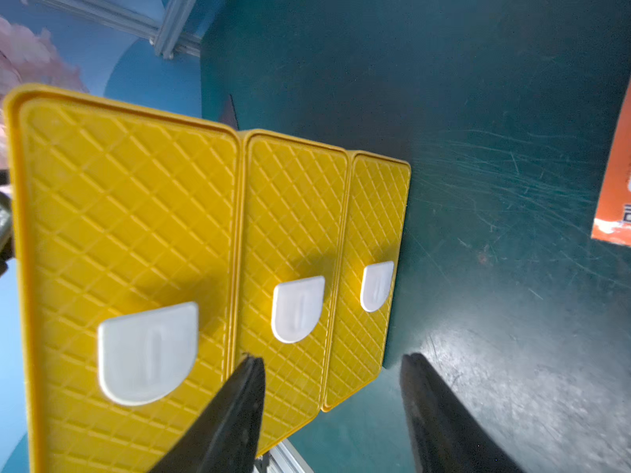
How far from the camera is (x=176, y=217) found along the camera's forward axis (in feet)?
0.384

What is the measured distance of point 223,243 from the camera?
131 mm

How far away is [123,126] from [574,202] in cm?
22.2

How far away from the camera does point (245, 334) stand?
0.150 m

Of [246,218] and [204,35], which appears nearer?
[246,218]

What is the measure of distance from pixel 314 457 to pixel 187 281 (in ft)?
1.104

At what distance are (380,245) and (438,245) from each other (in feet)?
0.150

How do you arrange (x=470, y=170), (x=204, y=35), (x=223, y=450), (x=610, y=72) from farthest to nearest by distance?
(x=204, y=35)
(x=470, y=170)
(x=610, y=72)
(x=223, y=450)

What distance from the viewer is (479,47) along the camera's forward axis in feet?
0.575

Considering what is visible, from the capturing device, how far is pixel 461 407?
2.82 inches

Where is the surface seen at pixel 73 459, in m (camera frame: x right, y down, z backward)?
(-0.099, 0.085, -0.116)

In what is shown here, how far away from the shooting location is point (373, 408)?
0.267 metres

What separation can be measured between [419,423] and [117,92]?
818mm

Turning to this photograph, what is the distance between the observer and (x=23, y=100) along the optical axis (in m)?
0.085

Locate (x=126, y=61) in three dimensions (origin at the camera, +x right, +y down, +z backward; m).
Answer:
(-0.444, -0.384, -0.621)

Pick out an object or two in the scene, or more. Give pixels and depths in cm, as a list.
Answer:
- drawer (126, 184): 10.4 cm

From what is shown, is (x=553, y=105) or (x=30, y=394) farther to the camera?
(x=553, y=105)

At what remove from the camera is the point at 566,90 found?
142 millimetres
